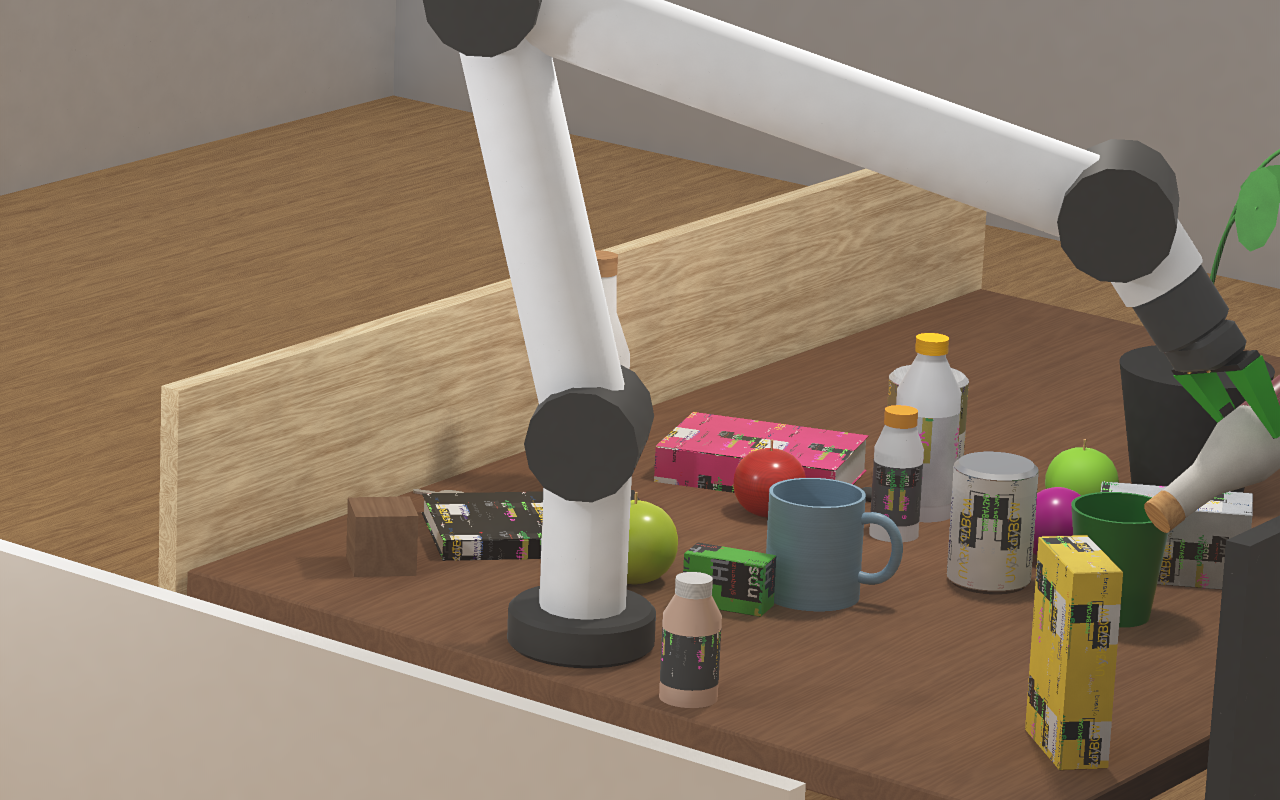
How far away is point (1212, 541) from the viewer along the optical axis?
4262 millimetres

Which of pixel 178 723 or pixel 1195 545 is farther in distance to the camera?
pixel 1195 545

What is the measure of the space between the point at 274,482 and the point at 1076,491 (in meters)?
0.734

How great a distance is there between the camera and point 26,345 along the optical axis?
7.156 metres

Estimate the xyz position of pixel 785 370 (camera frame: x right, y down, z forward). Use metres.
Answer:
(0.146, -0.030, 4.869)

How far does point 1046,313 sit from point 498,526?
3.312 ft

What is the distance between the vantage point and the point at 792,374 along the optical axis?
4857 mm

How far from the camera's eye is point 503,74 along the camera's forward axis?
12.786ft

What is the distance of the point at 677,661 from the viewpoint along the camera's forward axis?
3.922 m

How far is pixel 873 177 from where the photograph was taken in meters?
4.988

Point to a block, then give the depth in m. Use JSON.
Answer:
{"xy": [382, 536], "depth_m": 4.200}

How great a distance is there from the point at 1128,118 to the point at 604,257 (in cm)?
360.7

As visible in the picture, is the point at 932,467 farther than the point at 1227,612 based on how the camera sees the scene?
Yes

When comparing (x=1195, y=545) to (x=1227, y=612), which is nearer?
(x=1227, y=612)

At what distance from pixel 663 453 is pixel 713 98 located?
0.673m

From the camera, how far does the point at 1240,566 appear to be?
3551mm

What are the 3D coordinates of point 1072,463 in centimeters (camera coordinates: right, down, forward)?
(39.5, 5.8, 442.8)

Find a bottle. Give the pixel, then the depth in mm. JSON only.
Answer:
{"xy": [1220, 466], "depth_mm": 3905}

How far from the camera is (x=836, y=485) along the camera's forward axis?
13.840 feet
